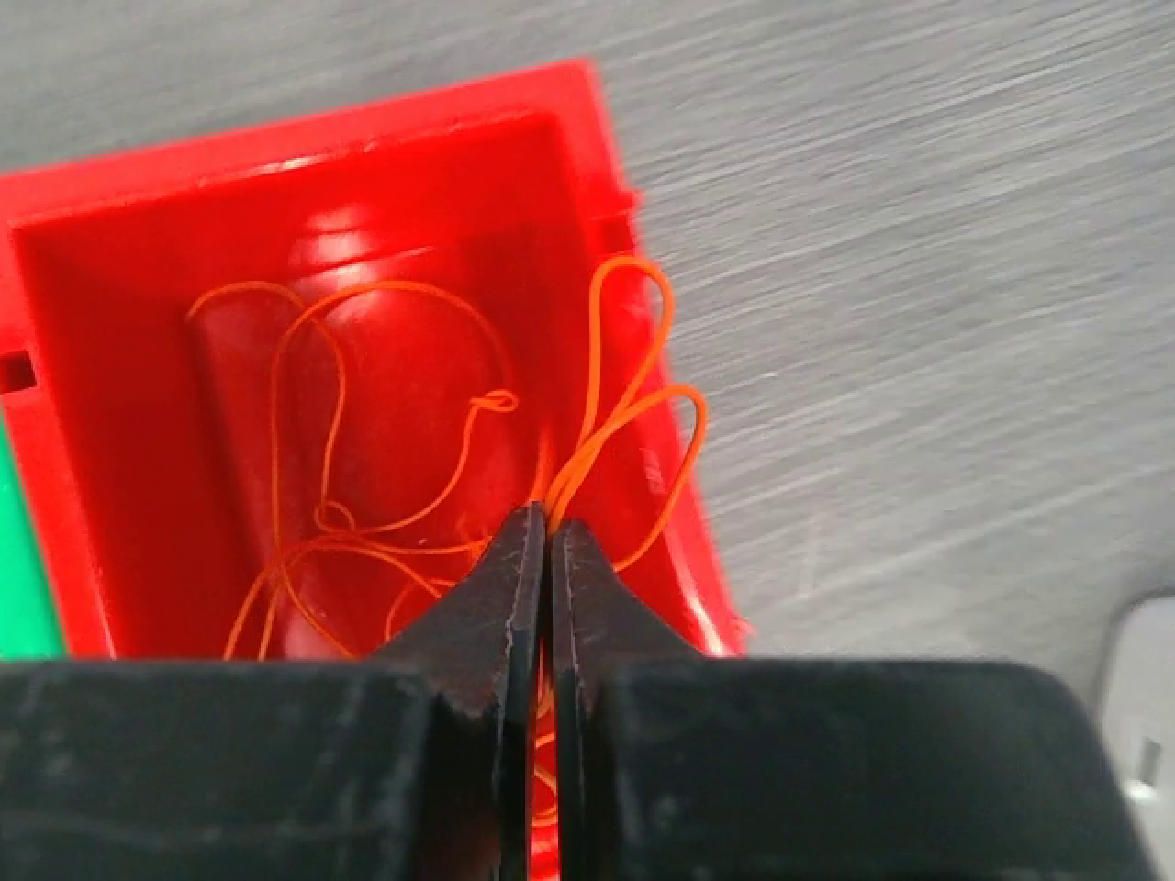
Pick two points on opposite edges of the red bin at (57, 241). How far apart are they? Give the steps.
Physical size ≈ 11.9 cm
Edge pixels: (24, 484), (663, 356)
Apparent size = √((663 - 24)² + (484 - 356)²) = 652 px
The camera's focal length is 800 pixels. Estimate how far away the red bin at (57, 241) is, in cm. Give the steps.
Depth = focal length × physical size / apparent size = 800 × 11.9 / 652 = 14.6 cm
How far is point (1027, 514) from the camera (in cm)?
24.5
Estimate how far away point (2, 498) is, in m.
0.142
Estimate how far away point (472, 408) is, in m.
0.221
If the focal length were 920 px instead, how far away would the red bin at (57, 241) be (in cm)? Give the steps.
Depth = focal length × physical size / apparent size = 920 × 11.9 / 652 = 16.8 cm
